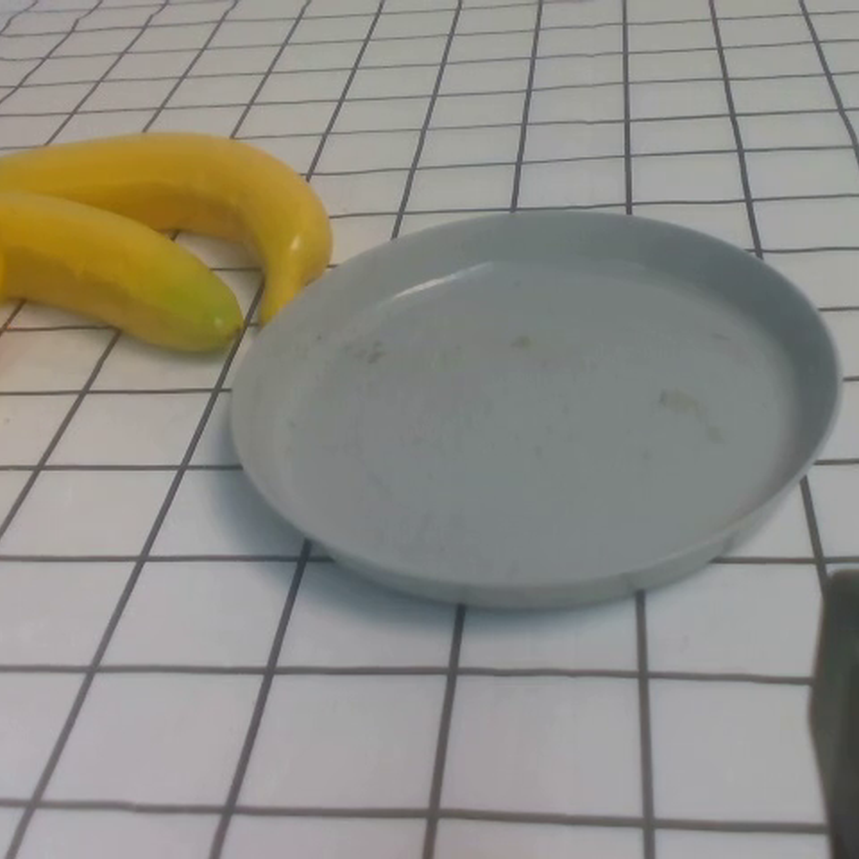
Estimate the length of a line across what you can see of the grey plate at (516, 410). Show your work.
Physical span ≈ 18.4 cm
Opposite edges: (233, 409), (836, 409)
Span in pixels = 836 - 233 = 603 px
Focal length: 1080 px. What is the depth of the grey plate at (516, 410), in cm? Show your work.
Depth = focal length × physical span / span in pixels = 1080 × 18.4 / 603 = 33.0 cm
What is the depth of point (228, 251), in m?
0.445
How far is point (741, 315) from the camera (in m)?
0.372
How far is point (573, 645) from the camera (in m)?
0.283
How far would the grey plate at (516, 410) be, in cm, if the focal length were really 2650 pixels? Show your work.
Depth = focal length × physical span / span in pixels = 2650 × 18.4 / 603 = 80.9 cm
